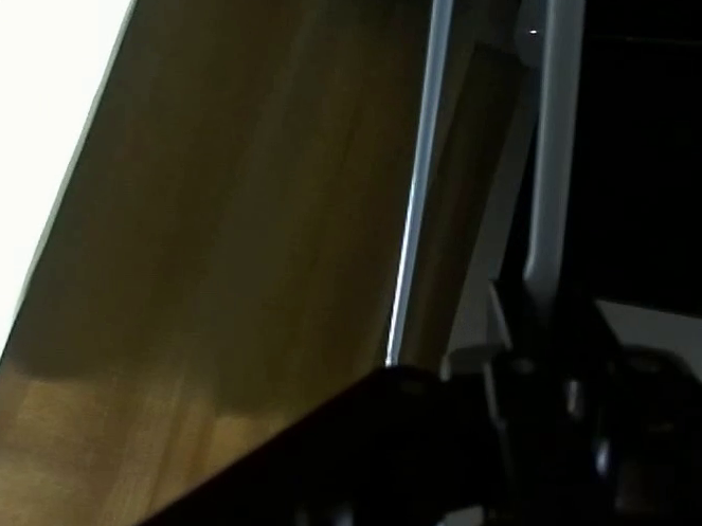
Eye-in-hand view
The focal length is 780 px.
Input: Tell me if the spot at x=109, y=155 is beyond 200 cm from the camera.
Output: Nope.
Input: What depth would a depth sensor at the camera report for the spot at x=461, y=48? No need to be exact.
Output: 154 cm.
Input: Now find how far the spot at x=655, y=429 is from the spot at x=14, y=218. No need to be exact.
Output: 112 cm.
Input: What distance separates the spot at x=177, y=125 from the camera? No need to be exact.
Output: 122 cm.
